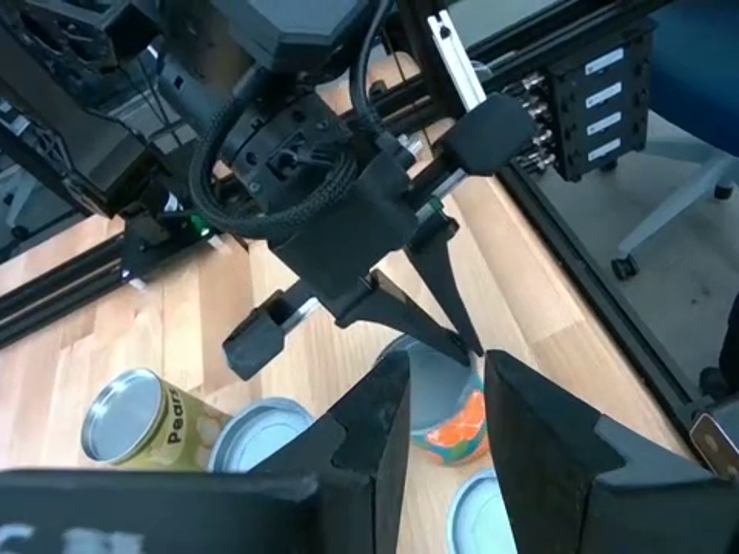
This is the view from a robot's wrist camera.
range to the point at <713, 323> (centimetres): 106.8
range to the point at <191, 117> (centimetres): 23.4
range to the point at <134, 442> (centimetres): 34.0
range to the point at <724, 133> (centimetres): 79.1
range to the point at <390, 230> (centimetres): 18.4
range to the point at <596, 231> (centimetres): 132.5
